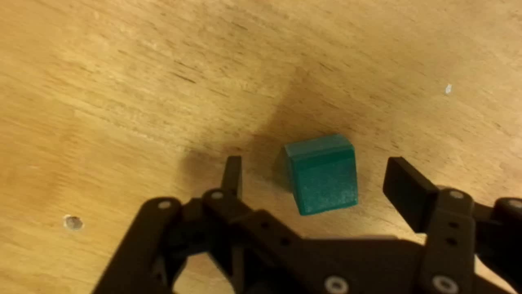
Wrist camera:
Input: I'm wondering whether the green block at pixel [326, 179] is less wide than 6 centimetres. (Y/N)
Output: Y
